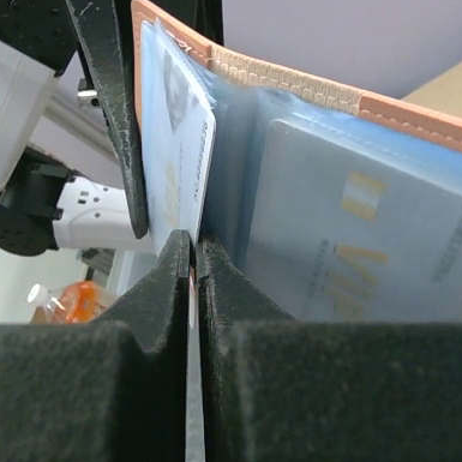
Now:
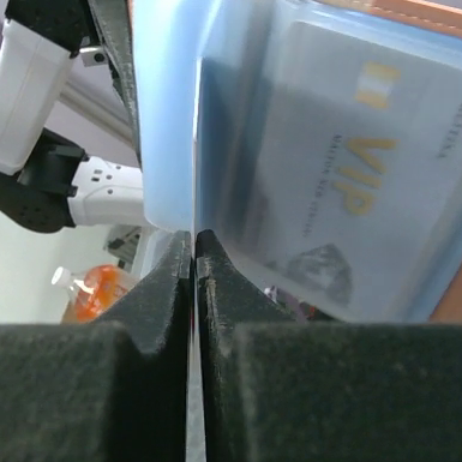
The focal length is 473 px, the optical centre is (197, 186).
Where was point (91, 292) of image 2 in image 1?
[69, 310]
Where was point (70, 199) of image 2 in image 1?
[55, 222]
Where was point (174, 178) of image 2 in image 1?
hidden
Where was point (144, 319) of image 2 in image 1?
on the gripper
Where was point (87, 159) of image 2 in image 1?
[72, 179]
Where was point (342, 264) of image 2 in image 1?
hidden
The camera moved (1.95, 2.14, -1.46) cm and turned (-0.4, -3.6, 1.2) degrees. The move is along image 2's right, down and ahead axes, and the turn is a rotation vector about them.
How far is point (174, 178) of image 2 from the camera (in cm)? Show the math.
In image 1: hidden, so can't triangulate
Estimated depth ~ 16.3 cm
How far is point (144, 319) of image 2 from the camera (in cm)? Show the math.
In image 1: it moves with the camera, so can't triangulate
Estimated depth ~ 7.8 cm
